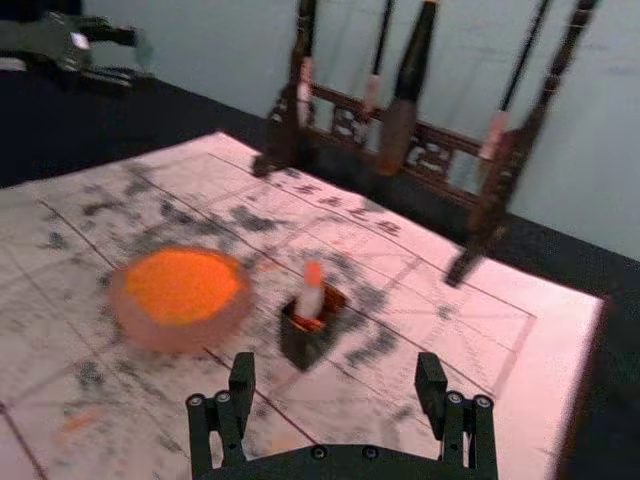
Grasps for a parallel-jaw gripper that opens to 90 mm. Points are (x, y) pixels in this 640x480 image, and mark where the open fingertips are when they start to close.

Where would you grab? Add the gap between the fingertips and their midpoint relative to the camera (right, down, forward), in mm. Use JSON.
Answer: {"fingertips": [[291, 286], [344, 328]], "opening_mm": 43, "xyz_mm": [-1, 38, 227]}

